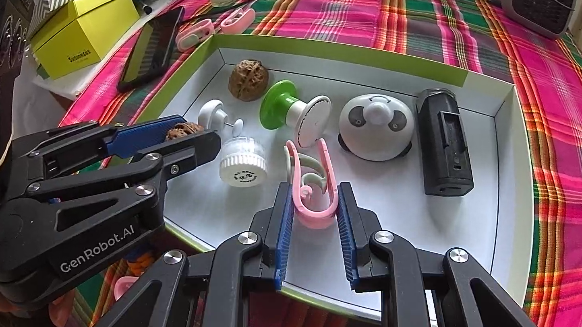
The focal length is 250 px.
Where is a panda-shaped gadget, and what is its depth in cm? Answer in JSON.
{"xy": [376, 126], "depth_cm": 13.5}
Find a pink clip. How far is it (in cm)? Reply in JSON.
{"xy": [312, 184], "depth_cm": 12.1}
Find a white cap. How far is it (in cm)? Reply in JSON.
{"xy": [243, 166], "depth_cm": 12.4}
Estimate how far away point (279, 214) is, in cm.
9.1
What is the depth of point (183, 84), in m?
0.174
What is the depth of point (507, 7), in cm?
23.2
